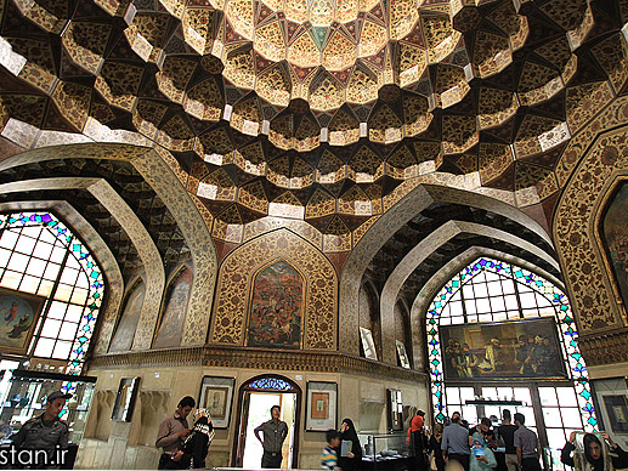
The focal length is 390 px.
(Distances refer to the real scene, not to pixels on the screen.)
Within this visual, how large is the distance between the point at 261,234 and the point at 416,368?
683cm

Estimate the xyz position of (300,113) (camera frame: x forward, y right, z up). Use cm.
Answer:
(1040, -36, 326)

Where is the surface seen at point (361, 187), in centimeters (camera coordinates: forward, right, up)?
(1089, 132, 134)

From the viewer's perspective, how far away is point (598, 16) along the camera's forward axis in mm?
6442

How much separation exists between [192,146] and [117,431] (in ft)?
25.3

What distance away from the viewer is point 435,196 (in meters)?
10.2

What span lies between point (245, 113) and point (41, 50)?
4.46m

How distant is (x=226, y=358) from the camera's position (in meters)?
9.41

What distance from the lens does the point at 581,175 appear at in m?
7.43

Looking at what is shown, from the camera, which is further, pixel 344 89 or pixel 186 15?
pixel 344 89

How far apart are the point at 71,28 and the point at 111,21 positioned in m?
0.73

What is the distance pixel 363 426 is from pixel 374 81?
28.6 ft

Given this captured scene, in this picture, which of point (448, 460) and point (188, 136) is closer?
point (448, 460)

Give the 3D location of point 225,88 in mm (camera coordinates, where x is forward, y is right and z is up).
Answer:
(9643, -2200, 3662)

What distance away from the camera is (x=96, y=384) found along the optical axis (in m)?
11.8

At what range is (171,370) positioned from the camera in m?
9.63

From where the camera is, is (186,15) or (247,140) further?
(247,140)

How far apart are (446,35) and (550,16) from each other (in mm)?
2247

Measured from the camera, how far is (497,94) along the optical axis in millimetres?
8529

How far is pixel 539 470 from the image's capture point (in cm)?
676

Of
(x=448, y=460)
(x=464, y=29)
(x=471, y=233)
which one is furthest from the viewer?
(x=471, y=233)

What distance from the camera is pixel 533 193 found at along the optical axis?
8421mm

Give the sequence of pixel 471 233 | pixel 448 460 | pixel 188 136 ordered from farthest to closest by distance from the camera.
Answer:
1. pixel 471 233
2. pixel 188 136
3. pixel 448 460
